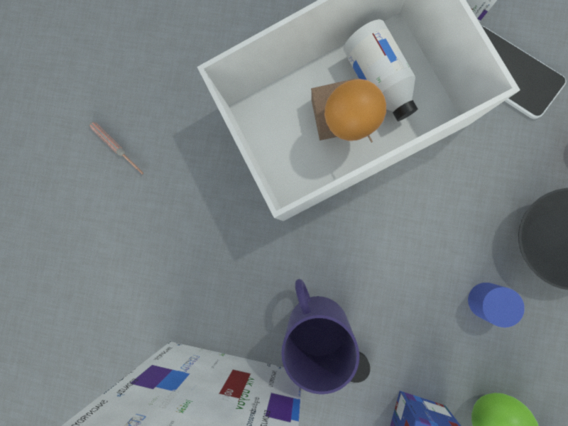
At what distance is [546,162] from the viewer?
47.0 centimetres

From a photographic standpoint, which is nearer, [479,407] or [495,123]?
[479,407]

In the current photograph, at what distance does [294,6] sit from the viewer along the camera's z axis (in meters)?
0.513

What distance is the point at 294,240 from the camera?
49.3cm

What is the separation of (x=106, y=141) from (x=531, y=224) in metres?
0.629

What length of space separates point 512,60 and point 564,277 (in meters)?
0.305

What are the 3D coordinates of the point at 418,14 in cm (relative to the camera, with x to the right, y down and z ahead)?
(18.3, -26.9, 45.5)

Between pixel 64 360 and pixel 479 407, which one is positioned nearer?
pixel 479 407

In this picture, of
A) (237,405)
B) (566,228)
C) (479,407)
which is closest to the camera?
(237,405)

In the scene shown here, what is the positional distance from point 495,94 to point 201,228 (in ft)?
1.380

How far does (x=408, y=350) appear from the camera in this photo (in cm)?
47.1

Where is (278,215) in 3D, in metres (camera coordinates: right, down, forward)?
(-0.006, 0.003, 0.377)

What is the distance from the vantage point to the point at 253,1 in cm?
51.9

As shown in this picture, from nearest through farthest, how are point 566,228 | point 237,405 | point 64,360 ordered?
1. point 237,405
2. point 566,228
3. point 64,360

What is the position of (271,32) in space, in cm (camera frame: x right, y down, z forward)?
(-1.4, -21.1, 39.1)

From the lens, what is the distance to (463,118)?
14.38 inches

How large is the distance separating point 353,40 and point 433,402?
503 millimetres

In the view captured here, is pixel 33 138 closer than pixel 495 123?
No

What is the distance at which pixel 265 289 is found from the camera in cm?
49.3

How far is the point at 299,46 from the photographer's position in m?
0.449

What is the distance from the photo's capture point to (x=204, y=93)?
517 millimetres

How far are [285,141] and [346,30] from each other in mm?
175

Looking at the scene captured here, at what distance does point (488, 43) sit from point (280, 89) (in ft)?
0.874
